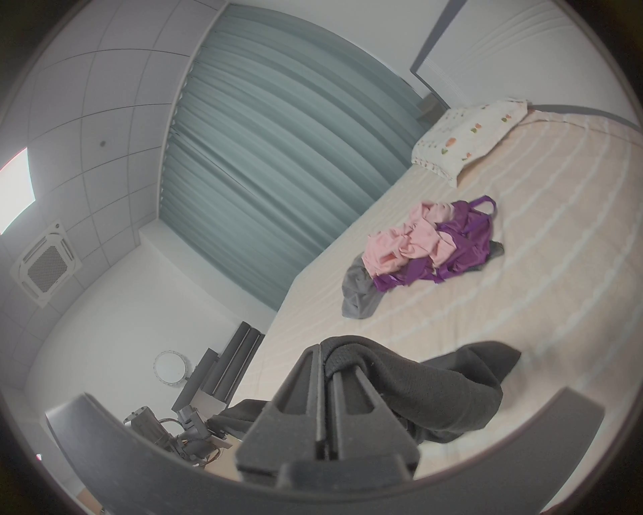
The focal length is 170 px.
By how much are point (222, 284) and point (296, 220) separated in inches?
69.32

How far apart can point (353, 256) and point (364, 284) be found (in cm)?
41.2

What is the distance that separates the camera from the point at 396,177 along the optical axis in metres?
1.348

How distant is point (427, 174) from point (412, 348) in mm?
792

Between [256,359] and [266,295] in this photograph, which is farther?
[266,295]

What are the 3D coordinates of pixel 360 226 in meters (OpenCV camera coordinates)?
(0.265, -0.212, 1.140)

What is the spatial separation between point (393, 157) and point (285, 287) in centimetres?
209.1

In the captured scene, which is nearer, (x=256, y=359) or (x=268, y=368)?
(x=268, y=368)

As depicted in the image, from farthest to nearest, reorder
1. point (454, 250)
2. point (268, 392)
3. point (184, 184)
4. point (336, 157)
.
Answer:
point (184, 184)
point (336, 157)
point (268, 392)
point (454, 250)

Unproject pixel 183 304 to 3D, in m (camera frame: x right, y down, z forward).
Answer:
(-2.198, 0.738, 2.270)

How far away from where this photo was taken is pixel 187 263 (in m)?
2.378

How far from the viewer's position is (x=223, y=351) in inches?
89.99

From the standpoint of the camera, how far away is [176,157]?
165.6 centimetres

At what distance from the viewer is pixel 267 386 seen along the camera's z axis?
65.5 centimetres

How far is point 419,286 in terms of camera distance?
38.4 centimetres

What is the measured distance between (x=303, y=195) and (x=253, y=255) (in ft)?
3.742

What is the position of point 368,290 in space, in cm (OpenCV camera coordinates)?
(13.7, 9.2, 48.2)

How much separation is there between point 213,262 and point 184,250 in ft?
1.843

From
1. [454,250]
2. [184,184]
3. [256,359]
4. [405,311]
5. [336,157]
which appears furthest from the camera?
[184,184]

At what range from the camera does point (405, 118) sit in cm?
106.5

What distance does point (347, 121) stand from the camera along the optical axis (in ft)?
3.881

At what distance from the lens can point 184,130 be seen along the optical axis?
4.698 ft

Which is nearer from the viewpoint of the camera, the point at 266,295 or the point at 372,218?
the point at 372,218
